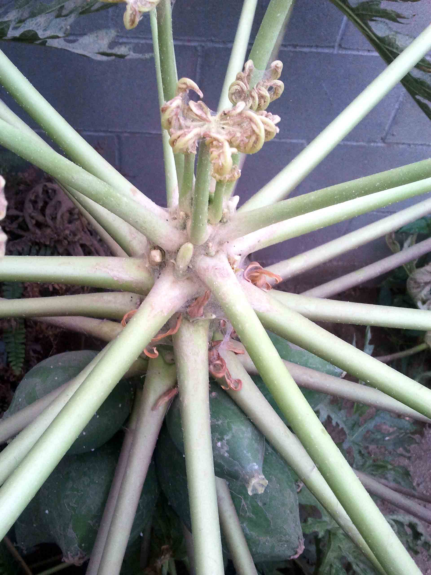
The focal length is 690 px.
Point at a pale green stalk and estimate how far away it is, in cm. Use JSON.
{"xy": [165, 134], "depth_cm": 62.4}
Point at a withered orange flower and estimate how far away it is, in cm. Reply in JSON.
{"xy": [259, 276], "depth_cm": 57.4}
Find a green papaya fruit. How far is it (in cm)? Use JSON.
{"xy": [251, 511], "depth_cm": 62.3}
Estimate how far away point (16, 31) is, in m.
0.59
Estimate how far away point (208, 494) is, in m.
0.51
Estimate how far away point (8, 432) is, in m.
0.58
